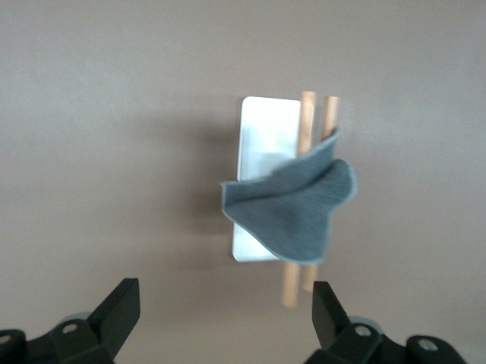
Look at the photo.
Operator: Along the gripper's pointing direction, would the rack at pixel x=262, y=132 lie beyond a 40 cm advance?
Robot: no
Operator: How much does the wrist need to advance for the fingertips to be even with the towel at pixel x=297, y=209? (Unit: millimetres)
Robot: about 152 mm
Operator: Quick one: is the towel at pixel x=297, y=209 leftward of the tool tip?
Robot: no
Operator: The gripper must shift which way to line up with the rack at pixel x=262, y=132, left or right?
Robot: right
